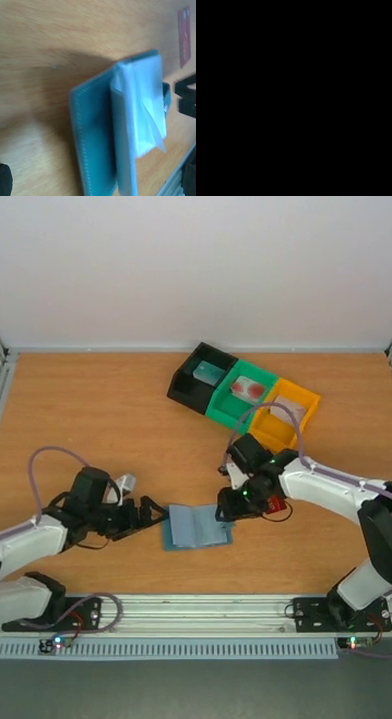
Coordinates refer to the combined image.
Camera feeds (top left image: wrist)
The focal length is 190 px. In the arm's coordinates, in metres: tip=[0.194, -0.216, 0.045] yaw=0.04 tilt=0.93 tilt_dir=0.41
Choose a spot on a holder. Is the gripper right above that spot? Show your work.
Holder: pixel (98, 140)
Going straight down, the gripper lands at: (50, 155)
Gap right in the picture ≈ 0.025 m
Gap up in the picture ≈ 0.008 m
Picture right, in the arm's axes = (cos(yaw), sin(yaw)) = (cos(0.04), sin(0.04)) = (0.999, 0.040)
Picture up, in the arm's axes = (-sin(yaw), cos(yaw)) = (-0.040, 0.999)
Move = gap right * picture right + gap up * picture up = 0.025 * (0.999, 0.040) + 0.008 * (-0.040, 0.999) = (0.025, 0.009) m
New position = tip + move = (0.194, -0.216) + (0.025, 0.009) = (0.219, -0.207) m
Distance to move = sqrt(0.025^2 + 0.009^2) = 0.027 m
Lined up (within 0.02 m)? 0.027 >= 0.02, so no
